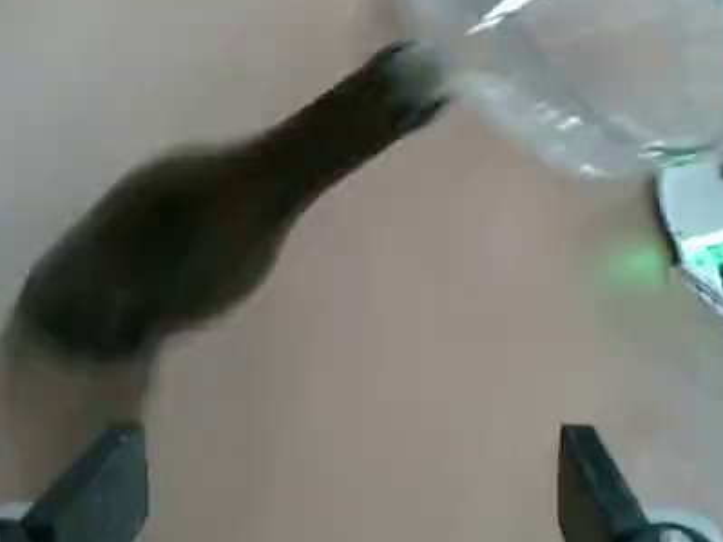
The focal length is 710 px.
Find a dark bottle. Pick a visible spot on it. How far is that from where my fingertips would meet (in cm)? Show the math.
Where the fingertips would meet: at (357, 435), depth ≈ 15.6 cm
Dark bottle: at (180, 241), depth ≈ 30.6 cm
Forward = object depth - fingertip depth = 30.6 - 15.6 = 15.0 cm
Right of the fingertips ≈ -8.5 cm
Down from the fingertips ≈ -3.6 cm
Straight-line distance = √(forward² + right² + down²) = √(15.0² + (-8.5)² + (-3.6)²) = 17.6 cm
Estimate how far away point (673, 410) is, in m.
0.799
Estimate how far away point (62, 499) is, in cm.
10.9
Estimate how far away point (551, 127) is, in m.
0.181
